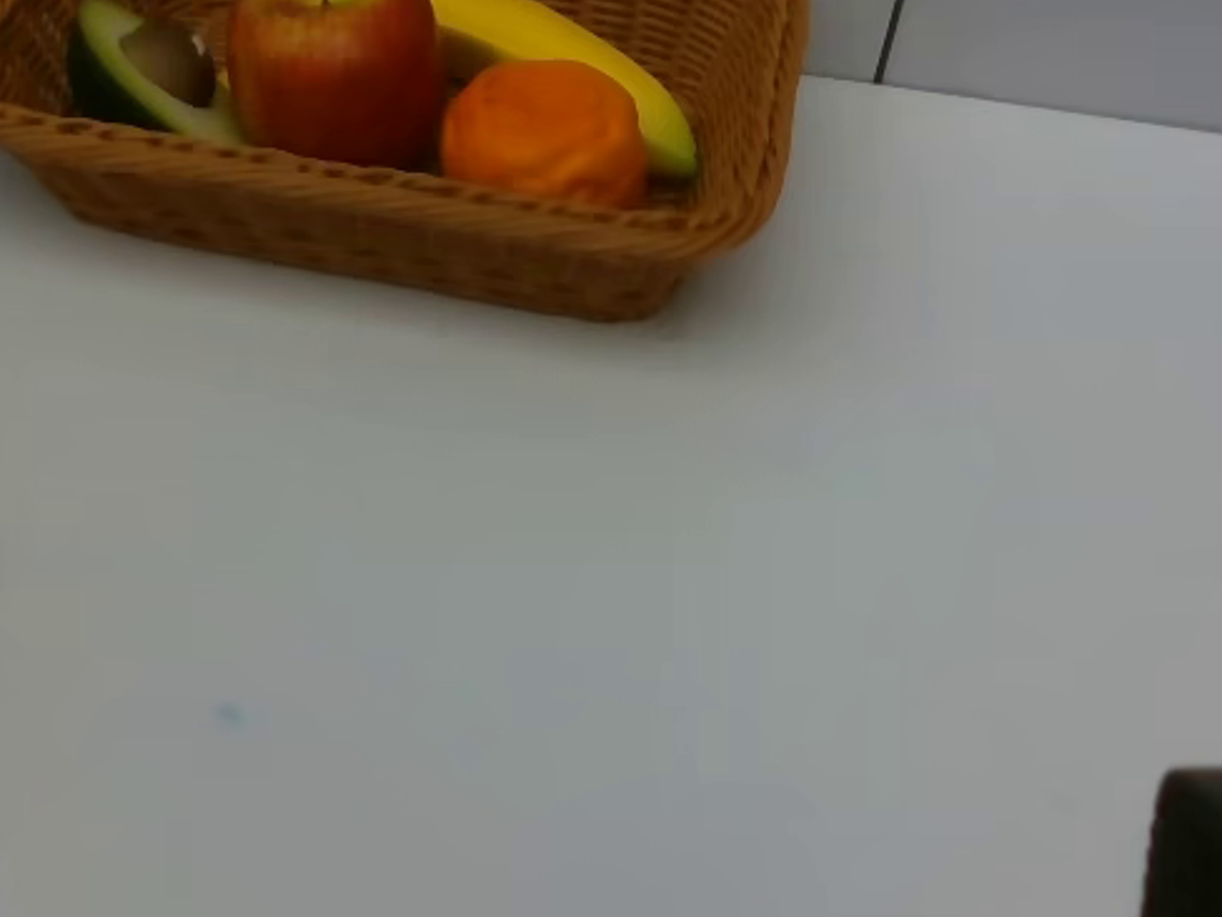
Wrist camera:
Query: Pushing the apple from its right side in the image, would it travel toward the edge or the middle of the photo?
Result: The edge.
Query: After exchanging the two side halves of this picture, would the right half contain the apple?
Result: Yes.
